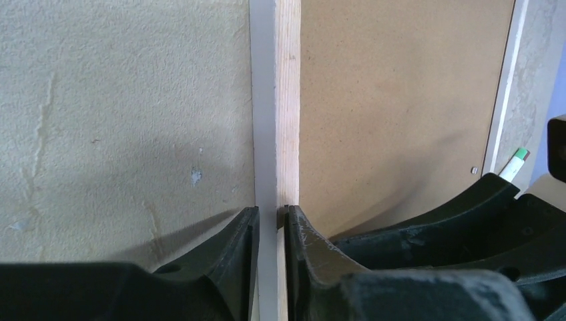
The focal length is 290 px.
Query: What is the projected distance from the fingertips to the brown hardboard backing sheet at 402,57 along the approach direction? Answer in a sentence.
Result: The remaining forward travel before the fingers are even with the brown hardboard backing sheet at 402,57 is 12.2 cm.
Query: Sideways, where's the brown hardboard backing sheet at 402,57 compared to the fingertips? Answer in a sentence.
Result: Lining my fingers up with the brown hardboard backing sheet at 402,57 takes a sideways move of 9.4 cm right.
